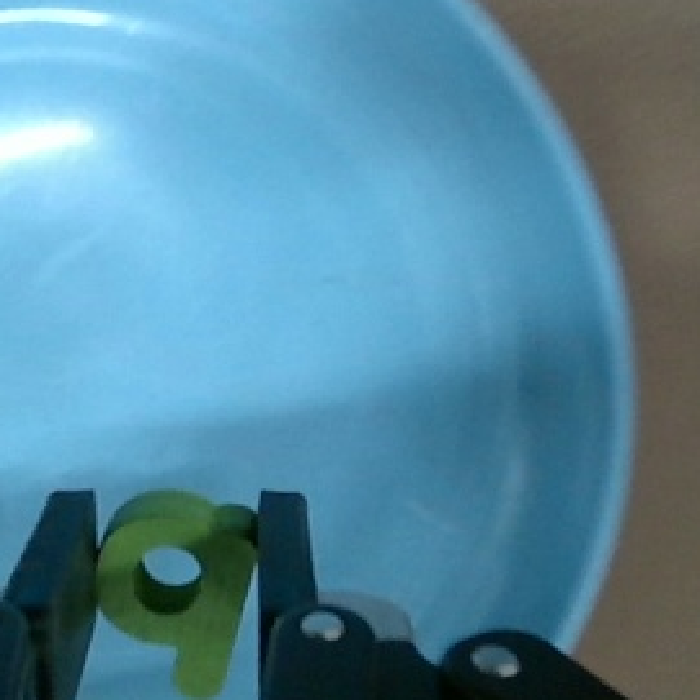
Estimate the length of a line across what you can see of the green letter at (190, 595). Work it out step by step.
Real size ~ 2.2 cm
Opposite edges: (100, 572), (240, 608)
Size in pixels = sqrt((240 - 100)**2 + (608 - 572)**2) = 145 px
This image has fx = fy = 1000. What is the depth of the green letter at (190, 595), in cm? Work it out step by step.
Distance from the camera = focal length * real size / size in pixels = 1000 * 2.2 / 145 = 15.2 cm
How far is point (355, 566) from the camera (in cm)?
18.9
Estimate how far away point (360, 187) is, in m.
0.179
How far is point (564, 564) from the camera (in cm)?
17.0
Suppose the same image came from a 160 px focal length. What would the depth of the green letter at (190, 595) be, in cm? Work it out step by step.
Distance from the camera = focal length * real size / size in pixels = 160 * 2.2 / 145 = 2.4 cm
